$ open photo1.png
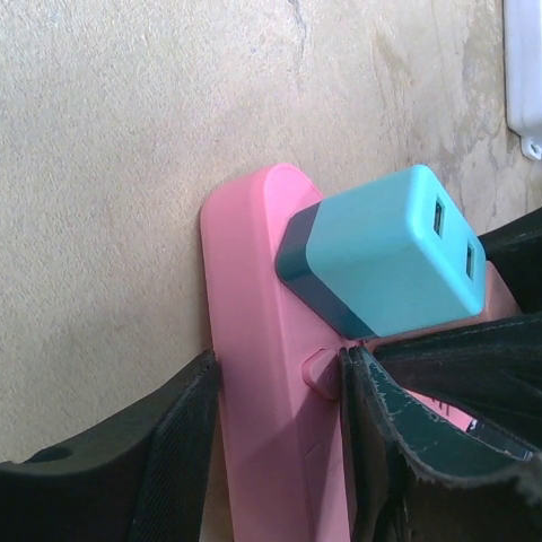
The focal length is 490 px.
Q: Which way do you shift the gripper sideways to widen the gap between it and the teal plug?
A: left
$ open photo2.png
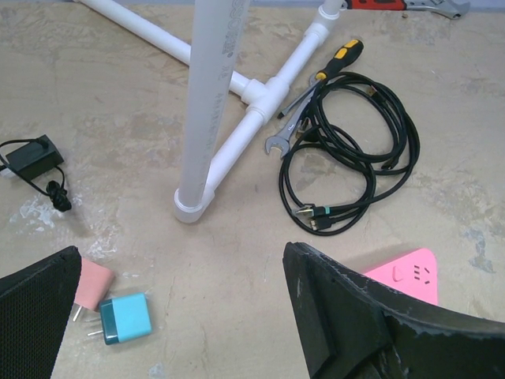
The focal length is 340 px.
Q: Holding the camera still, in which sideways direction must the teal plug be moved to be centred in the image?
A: right
